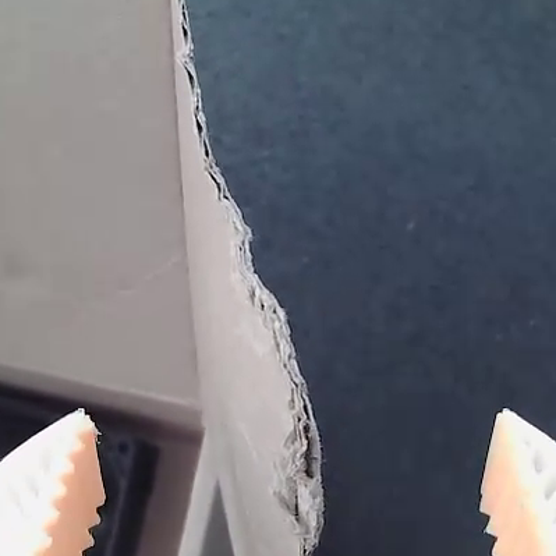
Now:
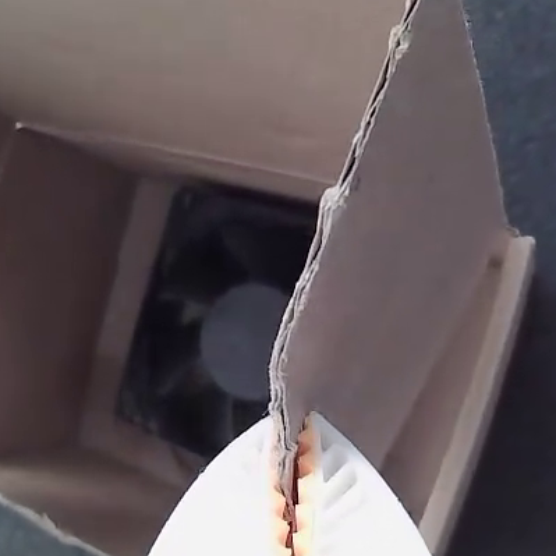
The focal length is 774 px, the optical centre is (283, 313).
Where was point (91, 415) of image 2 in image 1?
out of view
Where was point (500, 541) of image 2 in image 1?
out of view
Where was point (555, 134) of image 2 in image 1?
[295, 328]
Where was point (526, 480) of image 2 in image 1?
out of view
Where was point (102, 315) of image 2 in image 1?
out of view
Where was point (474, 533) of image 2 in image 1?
out of view
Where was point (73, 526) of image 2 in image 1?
out of view
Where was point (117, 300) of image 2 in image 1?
out of view
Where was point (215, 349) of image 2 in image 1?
out of view
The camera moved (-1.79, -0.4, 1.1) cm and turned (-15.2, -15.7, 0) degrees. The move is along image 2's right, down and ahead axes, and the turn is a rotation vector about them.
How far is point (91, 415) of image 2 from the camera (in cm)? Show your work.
In image 1: out of view, so can't triangulate
Estimated depth ≈ 32.4 cm
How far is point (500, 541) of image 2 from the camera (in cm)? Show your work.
In image 1: out of view, so can't triangulate
Estimated depth ≈ 26.6 cm
